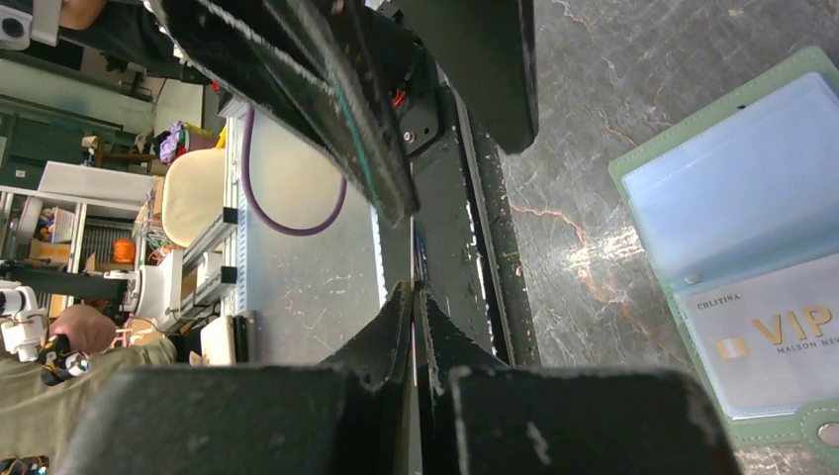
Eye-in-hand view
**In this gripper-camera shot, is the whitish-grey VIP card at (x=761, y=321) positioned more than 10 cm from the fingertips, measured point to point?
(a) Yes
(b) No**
(a) Yes

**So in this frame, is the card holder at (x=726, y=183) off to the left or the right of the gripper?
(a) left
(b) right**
(b) right

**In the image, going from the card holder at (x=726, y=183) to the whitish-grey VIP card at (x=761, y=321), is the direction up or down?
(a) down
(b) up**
(a) down

